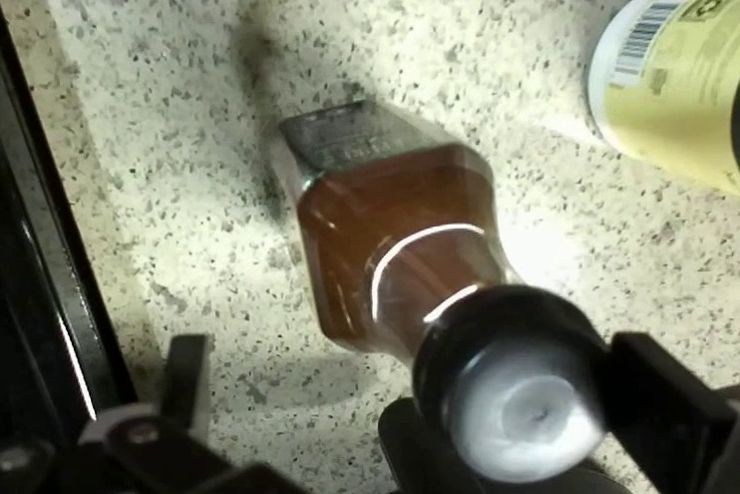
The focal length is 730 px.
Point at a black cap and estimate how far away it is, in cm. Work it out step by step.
Location: (512, 353)
Opposite edges: (449, 308), (587, 455)
Size in the image = sqrt((587 - 449)^2 + (455 - 308)^2) = 202 px
Actual size: about 4.4 cm
Distance = focal length * actual size / size in the image = 730 * 4.4 / 202 = 15.9 cm
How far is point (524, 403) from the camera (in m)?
0.15
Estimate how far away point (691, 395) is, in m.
0.13
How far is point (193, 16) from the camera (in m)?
0.31
